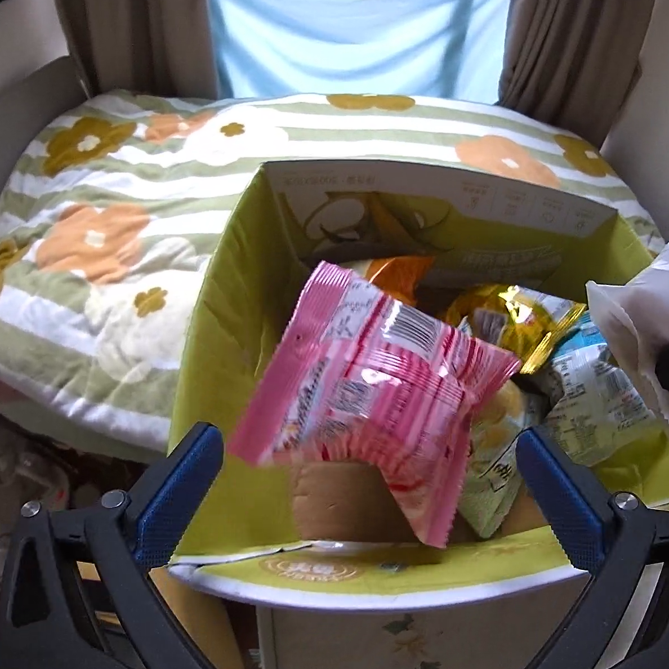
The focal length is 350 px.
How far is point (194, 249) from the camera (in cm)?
55.4
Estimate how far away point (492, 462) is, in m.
0.192
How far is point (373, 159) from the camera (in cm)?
22.7
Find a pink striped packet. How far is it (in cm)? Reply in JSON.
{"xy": [366, 378], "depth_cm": 14.4}
